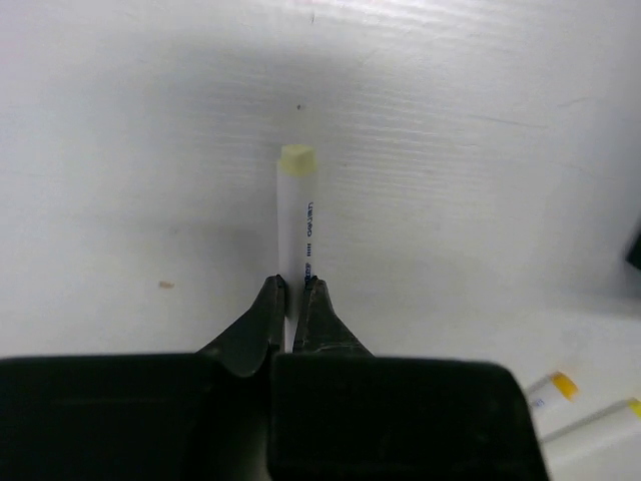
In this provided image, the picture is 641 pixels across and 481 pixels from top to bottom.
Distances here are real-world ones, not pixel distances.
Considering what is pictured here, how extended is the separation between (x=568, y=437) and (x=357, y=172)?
0.685 feet

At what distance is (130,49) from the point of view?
0.445 ft

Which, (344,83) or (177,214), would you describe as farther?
(177,214)

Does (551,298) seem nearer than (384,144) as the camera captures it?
No

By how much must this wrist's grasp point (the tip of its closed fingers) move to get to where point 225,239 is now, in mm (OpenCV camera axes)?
(-32, -19, 21)

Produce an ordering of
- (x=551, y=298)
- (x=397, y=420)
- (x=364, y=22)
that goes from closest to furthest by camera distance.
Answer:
(x=397, y=420) < (x=364, y=22) < (x=551, y=298)

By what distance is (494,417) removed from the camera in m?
0.031

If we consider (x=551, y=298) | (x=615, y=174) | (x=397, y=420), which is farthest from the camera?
(x=551, y=298)

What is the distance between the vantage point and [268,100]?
143mm

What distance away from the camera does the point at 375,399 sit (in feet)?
0.104

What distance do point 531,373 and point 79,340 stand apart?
23.5 cm

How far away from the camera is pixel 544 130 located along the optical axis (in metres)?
0.147

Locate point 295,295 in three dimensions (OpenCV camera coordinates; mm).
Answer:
(-6, 17, 129)

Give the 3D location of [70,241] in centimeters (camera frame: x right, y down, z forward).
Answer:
(-10.6, -0.1, 17.1)

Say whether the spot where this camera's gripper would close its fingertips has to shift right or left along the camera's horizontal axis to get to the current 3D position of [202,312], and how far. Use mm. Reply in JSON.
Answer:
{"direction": "left", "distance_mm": 48}

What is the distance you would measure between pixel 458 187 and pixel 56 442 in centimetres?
15.5

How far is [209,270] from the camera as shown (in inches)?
6.98

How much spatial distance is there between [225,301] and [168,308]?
2.8 cm

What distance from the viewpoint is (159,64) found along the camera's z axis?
138 millimetres

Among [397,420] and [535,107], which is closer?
[397,420]

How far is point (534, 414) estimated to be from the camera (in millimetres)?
221

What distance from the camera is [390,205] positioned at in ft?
0.532

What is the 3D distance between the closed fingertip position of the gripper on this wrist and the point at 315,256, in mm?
28

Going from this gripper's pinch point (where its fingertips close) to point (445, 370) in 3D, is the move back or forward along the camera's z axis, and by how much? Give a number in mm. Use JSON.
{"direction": "back", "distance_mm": 116}

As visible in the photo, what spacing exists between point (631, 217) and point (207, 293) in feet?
0.615

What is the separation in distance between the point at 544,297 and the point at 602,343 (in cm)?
4.7

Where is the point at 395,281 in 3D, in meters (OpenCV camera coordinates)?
(0.037, 0.017, 0.180)
